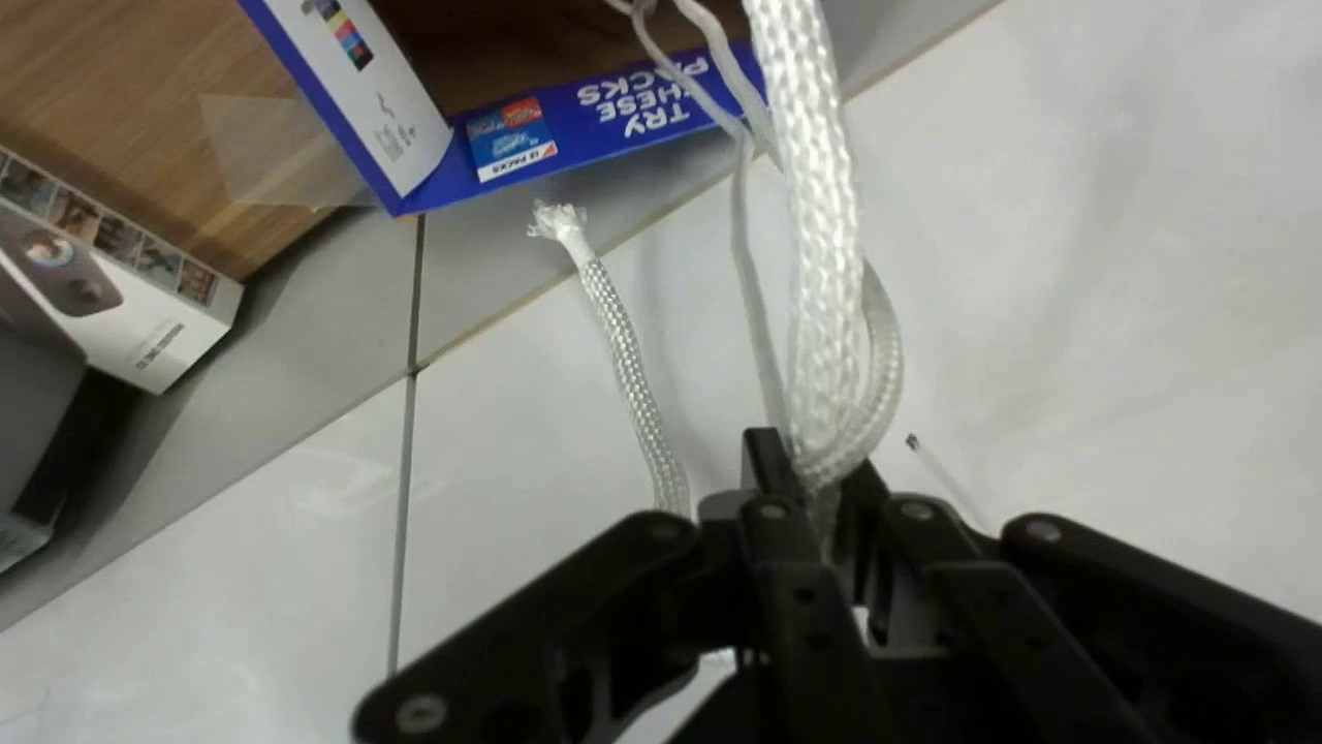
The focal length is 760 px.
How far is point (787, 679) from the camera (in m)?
0.081
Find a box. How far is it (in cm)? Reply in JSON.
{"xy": [107, 296], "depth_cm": 60.0}
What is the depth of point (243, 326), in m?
0.679
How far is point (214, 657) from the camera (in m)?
0.430
